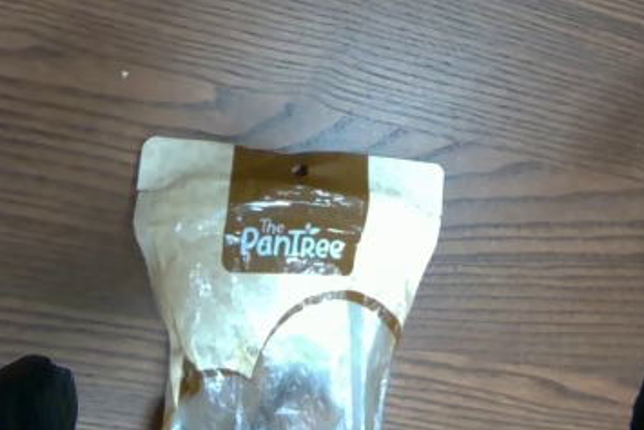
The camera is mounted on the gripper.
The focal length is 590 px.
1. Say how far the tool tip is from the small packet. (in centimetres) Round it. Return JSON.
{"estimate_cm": 20}
